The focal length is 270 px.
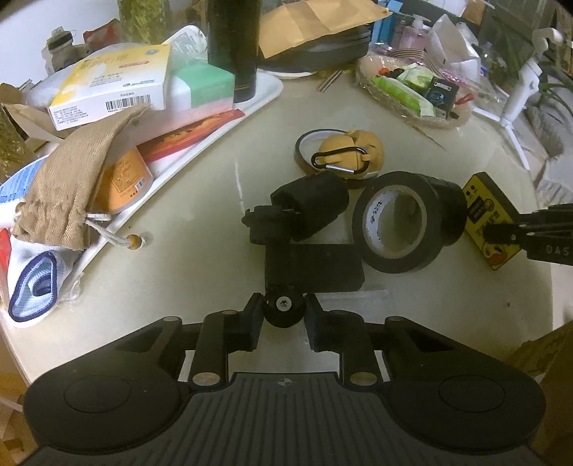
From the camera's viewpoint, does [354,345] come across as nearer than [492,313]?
Yes

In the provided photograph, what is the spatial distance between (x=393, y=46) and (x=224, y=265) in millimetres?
664

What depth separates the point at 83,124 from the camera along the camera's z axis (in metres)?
0.168

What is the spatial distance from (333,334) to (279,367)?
0.256 feet

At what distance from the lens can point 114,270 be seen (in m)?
0.180

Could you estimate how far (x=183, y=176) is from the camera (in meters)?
0.237

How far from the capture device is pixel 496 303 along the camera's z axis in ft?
0.625

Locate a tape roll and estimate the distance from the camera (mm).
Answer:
(396, 222), 203 mm

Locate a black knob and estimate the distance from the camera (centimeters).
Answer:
[285, 308], 14.0 centimeters

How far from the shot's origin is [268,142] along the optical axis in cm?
27.5

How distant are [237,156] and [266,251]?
123 millimetres

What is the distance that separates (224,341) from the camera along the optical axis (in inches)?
3.24

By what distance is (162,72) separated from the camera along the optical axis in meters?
0.179

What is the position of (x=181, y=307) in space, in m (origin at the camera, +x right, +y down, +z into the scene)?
(-0.072, 0.048, 0.172)

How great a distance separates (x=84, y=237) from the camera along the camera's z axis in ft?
0.466

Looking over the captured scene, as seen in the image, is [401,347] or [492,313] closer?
[401,347]

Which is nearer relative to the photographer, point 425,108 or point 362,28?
point 425,108

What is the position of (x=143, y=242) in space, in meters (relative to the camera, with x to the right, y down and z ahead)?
(-0.109, 0.003, 0.186)

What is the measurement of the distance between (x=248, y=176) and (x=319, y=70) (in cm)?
25.1
